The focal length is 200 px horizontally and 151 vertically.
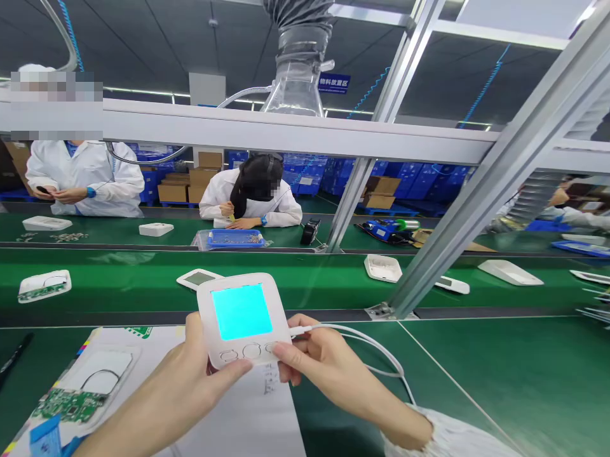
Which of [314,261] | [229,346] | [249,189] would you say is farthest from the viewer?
[314,261]

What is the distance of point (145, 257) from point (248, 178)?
39.77 inches

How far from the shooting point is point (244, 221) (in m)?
0.932

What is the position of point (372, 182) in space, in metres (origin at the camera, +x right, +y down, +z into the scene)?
(1.397, -1.352, 5.073)

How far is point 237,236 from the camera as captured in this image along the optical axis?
2.670ft

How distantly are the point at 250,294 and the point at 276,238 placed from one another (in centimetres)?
87.9

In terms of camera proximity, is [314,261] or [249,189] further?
[314,261]

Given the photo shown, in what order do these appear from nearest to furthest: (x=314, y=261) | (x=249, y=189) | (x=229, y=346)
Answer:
(x=229, y=346) → (x=249, y=189) → (x=314, y=261)

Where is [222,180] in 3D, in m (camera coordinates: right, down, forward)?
(-0.409, -0.319, 0.944)

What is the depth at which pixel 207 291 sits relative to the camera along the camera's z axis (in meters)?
0.212

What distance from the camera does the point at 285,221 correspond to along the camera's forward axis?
1039mm

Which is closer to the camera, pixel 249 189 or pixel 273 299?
pixel 273 299

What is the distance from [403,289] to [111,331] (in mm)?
621

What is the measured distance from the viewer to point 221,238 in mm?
762

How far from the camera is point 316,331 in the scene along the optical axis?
9.46 inches

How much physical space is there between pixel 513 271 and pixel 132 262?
1872 mm

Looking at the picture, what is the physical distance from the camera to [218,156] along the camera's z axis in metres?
3.510

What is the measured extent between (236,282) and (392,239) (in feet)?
3.188

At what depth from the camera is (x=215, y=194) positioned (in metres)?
0.948

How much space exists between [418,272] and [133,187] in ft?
3.629

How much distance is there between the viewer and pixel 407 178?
20.111 ft

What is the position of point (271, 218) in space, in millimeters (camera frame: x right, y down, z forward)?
(-170, -66, 995)
